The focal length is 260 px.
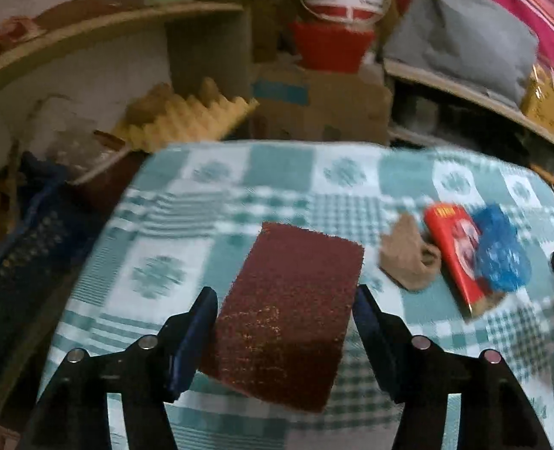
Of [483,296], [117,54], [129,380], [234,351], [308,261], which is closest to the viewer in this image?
[129,380]

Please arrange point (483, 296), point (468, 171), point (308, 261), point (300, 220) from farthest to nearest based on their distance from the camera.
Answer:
point (468, 171), point (300, 220), point (483, 296), point (308, 261)

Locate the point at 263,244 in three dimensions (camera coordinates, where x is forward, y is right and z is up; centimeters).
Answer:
(12.4, -0.6, -0.9)

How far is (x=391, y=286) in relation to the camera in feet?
0.630

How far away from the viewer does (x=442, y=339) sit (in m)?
0.155

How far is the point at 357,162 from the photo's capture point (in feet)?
1.000

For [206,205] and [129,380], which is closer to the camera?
[129,380]

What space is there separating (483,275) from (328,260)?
0.143 metres

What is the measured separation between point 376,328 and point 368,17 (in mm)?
897

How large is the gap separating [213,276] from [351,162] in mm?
209

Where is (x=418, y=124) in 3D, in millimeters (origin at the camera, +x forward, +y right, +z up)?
(702, 443, 318)

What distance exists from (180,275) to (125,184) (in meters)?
0.268

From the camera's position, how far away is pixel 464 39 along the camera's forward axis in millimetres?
468

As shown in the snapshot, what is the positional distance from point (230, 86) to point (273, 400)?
2.290 feet

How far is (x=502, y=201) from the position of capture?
0.888ft

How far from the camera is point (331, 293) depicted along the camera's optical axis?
0.107m

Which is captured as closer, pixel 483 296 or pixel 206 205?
pixel 483 296

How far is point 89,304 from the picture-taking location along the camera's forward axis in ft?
0.578

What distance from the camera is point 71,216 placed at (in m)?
0.279

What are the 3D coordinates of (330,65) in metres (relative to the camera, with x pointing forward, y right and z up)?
(0.582, 0.135, 0.411)

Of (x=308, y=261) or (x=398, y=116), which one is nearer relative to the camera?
(x=308, y=261)

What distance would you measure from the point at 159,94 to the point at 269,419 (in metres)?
0.685

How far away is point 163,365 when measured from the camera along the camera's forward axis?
65mm
